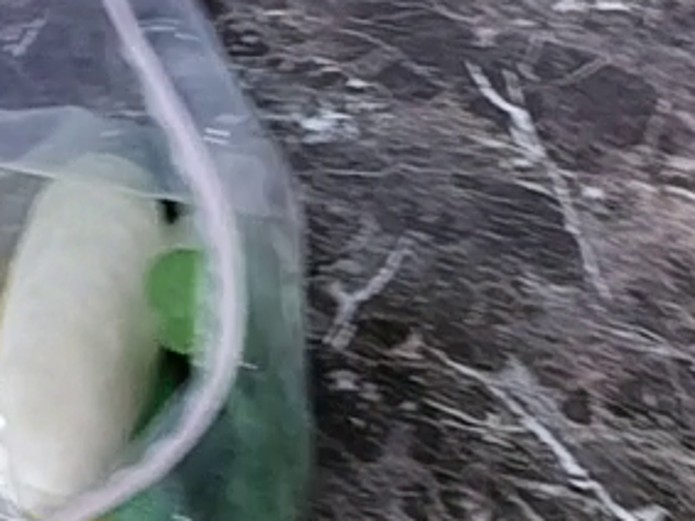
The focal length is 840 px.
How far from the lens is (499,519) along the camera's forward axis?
350mm

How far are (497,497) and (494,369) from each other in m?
0.06

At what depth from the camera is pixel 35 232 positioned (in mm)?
212

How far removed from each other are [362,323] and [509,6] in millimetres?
228

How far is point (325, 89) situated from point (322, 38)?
0.04 meters

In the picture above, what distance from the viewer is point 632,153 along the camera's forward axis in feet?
1.41

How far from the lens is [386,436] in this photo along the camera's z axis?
0.38 metres

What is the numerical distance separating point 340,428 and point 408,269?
89 mm

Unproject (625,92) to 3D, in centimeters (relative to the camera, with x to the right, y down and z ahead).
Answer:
(15.6, -9.5, 45.2)

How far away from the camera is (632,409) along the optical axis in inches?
14.29

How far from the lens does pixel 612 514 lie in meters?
0.34

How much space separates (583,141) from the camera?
440 mm

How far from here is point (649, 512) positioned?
338 millimetres

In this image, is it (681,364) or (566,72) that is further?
(566,72)

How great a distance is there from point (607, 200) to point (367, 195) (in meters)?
0.13

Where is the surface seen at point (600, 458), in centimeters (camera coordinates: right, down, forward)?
(11.2, 8.7, 35.5)

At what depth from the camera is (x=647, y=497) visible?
341mm

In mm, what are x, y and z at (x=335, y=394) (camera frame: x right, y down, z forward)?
(-6, 63, 396)

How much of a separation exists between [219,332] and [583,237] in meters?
0.27

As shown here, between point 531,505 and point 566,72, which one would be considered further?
point 566,72
